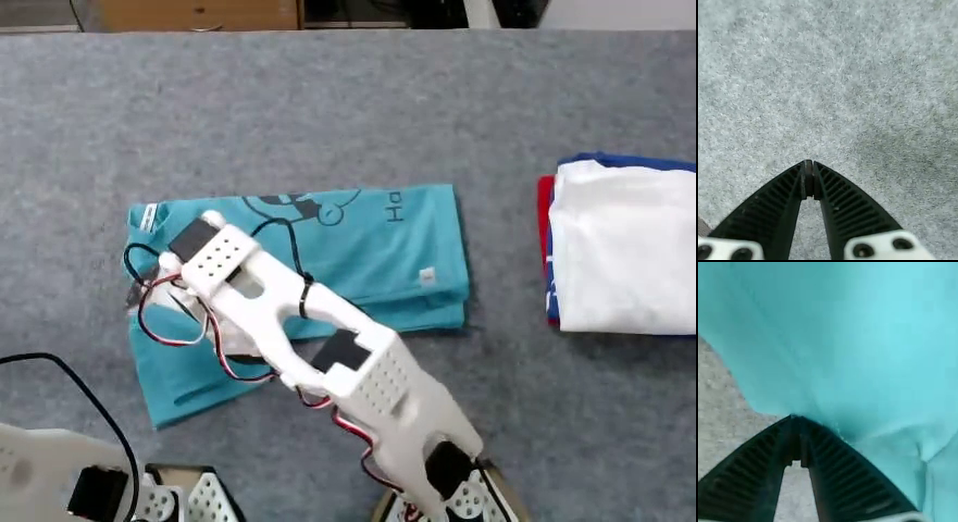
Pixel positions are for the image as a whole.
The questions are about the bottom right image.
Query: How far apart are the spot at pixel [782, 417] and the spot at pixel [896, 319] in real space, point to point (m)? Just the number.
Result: 0.07
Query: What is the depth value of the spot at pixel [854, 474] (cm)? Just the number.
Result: 10
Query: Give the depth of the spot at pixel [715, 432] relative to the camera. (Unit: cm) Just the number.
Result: 16
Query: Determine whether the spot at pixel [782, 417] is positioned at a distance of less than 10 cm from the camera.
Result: No
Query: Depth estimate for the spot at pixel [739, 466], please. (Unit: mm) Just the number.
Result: 101
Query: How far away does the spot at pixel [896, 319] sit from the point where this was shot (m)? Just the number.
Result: 0.10
